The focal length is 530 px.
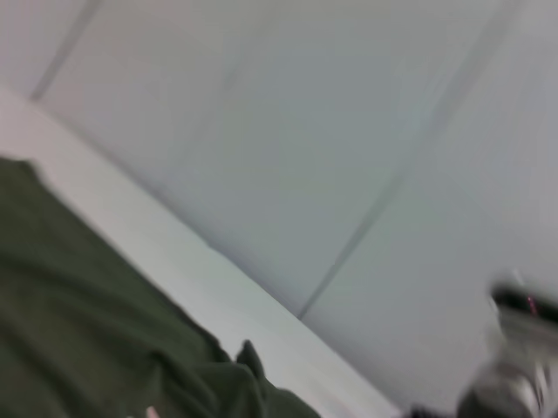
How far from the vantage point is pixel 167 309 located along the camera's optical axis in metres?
0.520

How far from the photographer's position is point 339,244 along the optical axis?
35.97 inches

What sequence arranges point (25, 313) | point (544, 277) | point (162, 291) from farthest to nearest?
point (544, 277) > point (162, 291) > point (25, 313)

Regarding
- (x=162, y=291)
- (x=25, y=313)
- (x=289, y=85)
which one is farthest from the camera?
(x=289, y=85)

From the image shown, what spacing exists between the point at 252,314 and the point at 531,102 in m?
0.547

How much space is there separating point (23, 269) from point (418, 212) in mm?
635

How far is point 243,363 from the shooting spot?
458mm

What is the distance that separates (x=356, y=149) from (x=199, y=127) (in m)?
0.315

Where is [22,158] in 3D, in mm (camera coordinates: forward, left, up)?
(719, 336, 74)

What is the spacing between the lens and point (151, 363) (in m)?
0.385

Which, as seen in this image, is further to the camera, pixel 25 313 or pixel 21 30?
pixel 21 30

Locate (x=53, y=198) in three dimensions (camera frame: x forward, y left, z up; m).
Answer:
(0.621, 0.255, 0.016)

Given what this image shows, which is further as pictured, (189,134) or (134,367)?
(189,134)

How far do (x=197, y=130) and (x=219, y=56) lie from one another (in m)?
0.150

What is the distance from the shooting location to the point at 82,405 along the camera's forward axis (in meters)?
0.304

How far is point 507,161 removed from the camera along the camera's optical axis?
2.754 ft

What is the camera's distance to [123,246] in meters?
0.635

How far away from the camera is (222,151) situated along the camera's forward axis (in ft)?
3.332

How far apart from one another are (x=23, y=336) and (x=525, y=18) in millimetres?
864

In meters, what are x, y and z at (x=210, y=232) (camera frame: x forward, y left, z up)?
(1.000, 0.118, -0.036)

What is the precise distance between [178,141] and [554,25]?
0.683m

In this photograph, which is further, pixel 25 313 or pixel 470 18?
pixel 470 18

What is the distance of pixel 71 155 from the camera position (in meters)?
0.920
